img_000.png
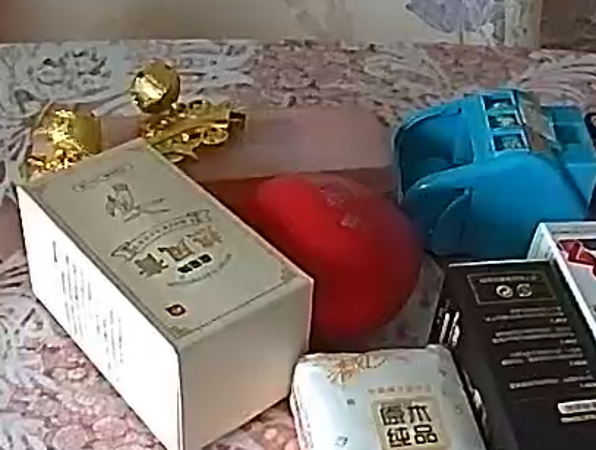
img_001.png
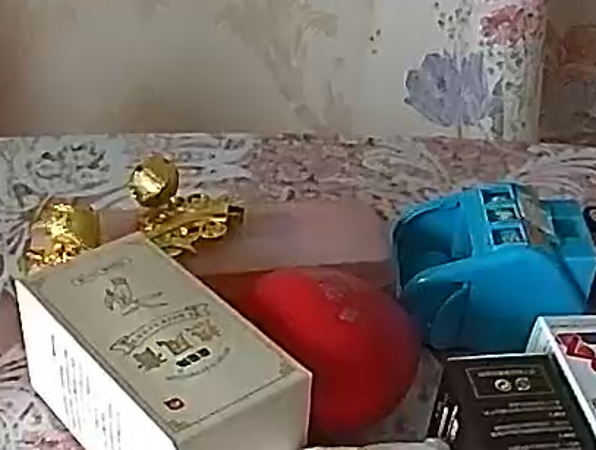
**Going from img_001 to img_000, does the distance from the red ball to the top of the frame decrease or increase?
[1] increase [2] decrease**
[2] decrease

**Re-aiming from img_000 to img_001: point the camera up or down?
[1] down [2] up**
[2] up

